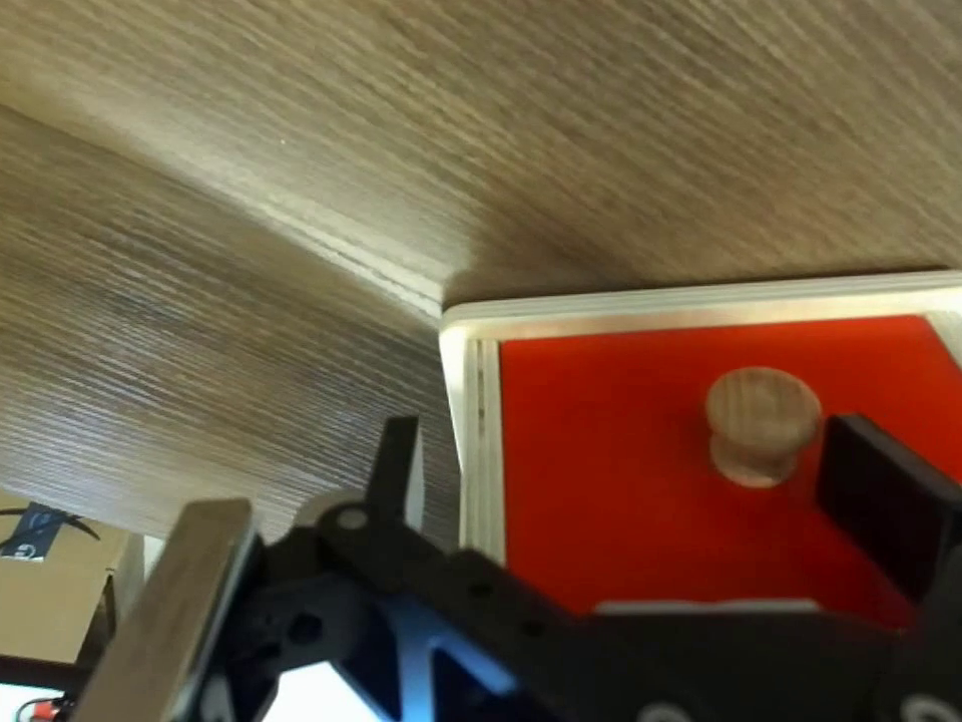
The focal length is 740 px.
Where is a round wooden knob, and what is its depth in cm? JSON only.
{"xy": [763, 426], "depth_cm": 16.2}
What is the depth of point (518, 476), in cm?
17.4
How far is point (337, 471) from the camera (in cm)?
27.2
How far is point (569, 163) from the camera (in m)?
0.18
